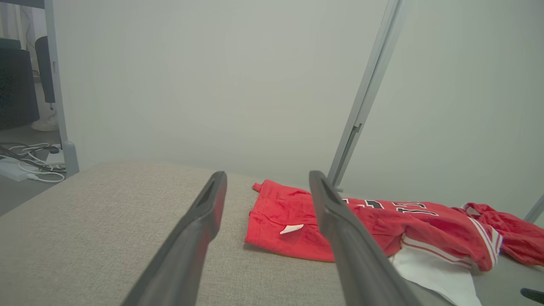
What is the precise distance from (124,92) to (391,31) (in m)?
0.881

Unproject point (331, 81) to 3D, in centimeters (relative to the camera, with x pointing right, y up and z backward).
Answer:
(19.6, 22.1, -69.1)

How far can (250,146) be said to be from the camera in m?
0.767

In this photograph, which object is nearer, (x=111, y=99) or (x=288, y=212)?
(x=288, y=212)

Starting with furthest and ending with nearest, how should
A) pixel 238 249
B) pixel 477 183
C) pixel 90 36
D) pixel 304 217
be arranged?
1. pixel 477 183
2. pixel 90 36
3. pixel 304 217
4. pixel 238 249

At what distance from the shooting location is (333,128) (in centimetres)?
75.1

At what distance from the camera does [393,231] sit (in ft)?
0.929

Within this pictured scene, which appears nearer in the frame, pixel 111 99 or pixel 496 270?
pixel 496 270

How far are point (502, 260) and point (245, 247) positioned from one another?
0.491 meters

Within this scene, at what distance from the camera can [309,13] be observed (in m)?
0.617

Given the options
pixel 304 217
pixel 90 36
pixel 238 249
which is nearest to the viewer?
pixel 238 249

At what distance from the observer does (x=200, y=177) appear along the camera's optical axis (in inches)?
17.55

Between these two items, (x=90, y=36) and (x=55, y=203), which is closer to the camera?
(x=55, y=203)

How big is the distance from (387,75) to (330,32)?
0.241 metres

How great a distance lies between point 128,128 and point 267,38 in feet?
1.844

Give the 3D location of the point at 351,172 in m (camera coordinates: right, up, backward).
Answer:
(0.315, -0.094, -0.833)

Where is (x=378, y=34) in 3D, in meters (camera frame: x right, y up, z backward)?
(0.334, 0.358, -0.645)

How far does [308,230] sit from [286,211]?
0.158ft

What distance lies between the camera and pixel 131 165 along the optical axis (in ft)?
1.487

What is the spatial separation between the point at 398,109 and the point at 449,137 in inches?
9.49

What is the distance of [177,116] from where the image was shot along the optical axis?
0.718m

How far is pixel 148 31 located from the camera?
2.024 ft

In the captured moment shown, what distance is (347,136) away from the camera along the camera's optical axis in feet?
2.521
